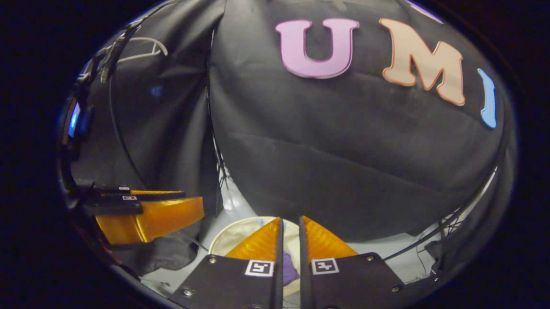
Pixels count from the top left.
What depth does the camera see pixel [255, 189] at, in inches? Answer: Pixel [255, 189] appears at a camera distance of 29.9 inches.
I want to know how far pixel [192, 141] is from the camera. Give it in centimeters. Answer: Relative to the camera, pixel [192, 141] sits at a depth of 61.5 centimeters.
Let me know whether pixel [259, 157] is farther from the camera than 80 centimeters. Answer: No
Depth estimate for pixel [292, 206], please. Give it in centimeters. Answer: Pixel [292, 206] is at a depth of 70.8 centimeters.
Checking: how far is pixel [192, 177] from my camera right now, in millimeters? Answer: In camera coordinates, pixel [192, 177] has a depth of 656 millimeters.
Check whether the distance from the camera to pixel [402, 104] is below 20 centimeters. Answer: No
